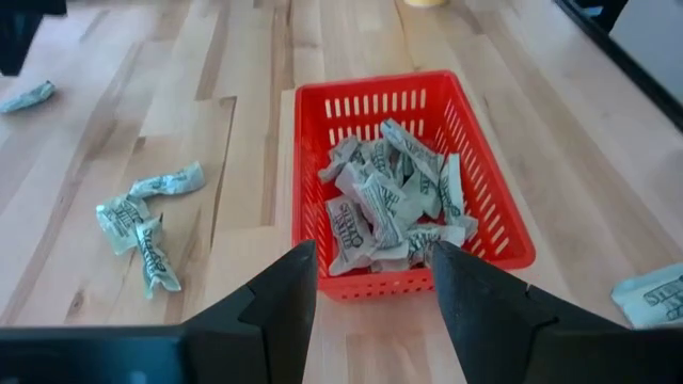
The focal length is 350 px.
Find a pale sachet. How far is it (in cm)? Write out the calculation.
Pixel: (178, 182)
Endpoints: (132, 196), (202, 173)
Size in the image = sqrt((202 - 132)^2 + (196 - 173)^2) = 74 px
Real size: about 5.4 cm
Depth = focal length * real size / size in the image = 350 * 5.4 / 74 = 25.5 cm
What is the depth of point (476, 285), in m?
0.08
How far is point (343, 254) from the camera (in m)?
0.22
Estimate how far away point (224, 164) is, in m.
0.29
